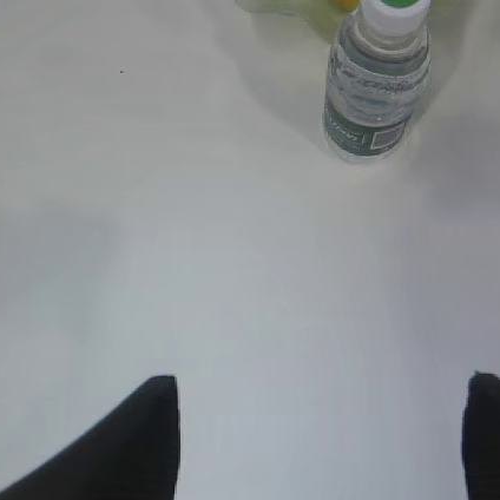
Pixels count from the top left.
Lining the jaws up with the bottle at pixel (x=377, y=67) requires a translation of 1 inch to the right and 2 inches up.
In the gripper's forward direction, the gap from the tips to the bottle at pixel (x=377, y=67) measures 9 inches.
